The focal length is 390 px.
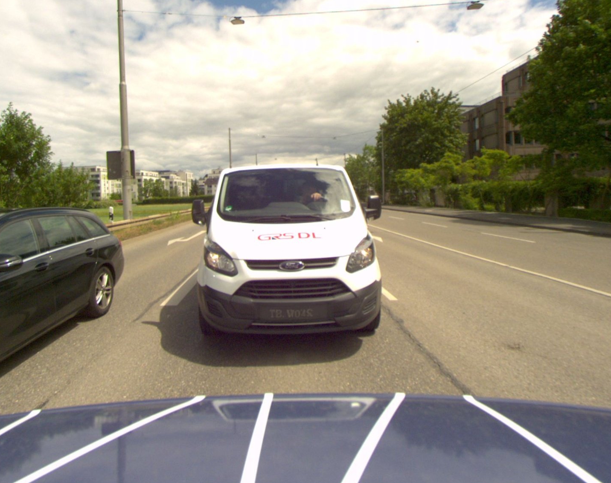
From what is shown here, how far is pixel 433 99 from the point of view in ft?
161

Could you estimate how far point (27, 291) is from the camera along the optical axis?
136 inches

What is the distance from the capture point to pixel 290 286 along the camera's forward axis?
3.53m

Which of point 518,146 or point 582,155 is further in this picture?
point 518,146

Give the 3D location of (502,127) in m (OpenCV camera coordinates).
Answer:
(23.76, -13.99, 48.54)

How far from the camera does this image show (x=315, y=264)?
11.8 ft

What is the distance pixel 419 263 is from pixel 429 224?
485 inches

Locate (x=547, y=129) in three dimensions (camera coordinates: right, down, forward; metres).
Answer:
(12.06, -5.67, 20.22)

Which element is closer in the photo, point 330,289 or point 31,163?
point 330,289

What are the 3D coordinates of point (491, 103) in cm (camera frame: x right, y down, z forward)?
(2371, -1784, 5080)

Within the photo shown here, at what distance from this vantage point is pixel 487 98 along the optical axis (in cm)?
5206

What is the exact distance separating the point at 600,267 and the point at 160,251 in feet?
36.7

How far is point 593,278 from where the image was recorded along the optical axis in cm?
795

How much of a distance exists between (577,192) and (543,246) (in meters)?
11.6

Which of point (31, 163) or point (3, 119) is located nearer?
point (3, 119)

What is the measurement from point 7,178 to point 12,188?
1.76 ft

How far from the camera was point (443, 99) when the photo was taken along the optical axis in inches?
1882

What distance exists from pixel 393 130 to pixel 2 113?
50.0 m

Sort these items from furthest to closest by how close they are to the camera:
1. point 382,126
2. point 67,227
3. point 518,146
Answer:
1. point 382,126
2. point 518,146
3. point 67,227

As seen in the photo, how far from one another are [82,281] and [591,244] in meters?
14.4

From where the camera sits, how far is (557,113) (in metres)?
20.4

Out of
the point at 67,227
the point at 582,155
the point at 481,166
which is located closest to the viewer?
the point at 67,227

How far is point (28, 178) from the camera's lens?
8.52m
